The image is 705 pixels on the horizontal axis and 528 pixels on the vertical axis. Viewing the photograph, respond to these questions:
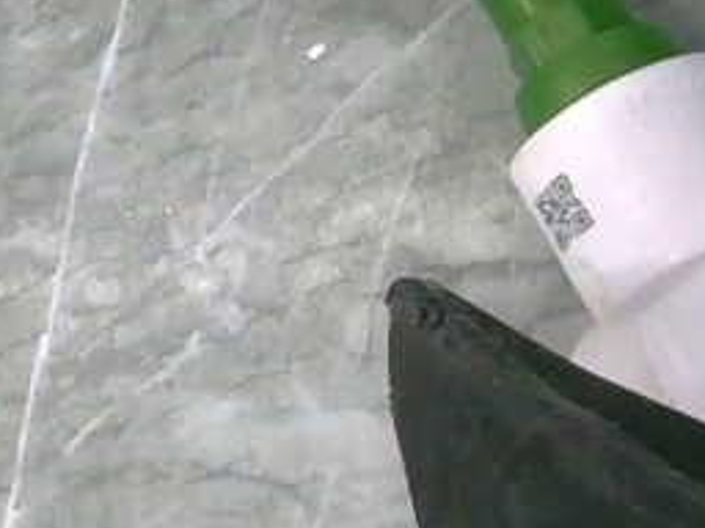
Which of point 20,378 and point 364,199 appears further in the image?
point 20,378

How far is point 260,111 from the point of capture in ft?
0.846

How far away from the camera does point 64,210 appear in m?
0.276

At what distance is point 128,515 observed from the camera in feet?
0.897

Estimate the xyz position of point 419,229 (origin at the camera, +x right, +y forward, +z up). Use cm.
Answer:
(1.2, 24.8, 0.7)

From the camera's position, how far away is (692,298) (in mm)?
187

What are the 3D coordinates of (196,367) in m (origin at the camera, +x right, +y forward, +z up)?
(-0.035, 0.266, -0.023)

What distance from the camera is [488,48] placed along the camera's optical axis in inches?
9.51

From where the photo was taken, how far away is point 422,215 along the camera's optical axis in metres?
0.247

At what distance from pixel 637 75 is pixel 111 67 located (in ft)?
0.414

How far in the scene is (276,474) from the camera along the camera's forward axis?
10.25 inches

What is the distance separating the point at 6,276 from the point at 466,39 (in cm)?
12.2

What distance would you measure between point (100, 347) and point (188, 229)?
1.41 inches

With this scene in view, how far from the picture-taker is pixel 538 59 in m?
0.208

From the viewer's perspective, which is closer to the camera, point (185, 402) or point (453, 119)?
point (453, 119)

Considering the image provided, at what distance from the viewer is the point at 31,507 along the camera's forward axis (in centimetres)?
28.2

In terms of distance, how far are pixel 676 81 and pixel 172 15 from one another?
117 millimetres

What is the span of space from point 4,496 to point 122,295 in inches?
2.37

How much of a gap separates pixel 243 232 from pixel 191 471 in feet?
0.178

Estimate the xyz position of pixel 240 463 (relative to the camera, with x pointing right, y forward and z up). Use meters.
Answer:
(-0.025, 0.263, -0.043)
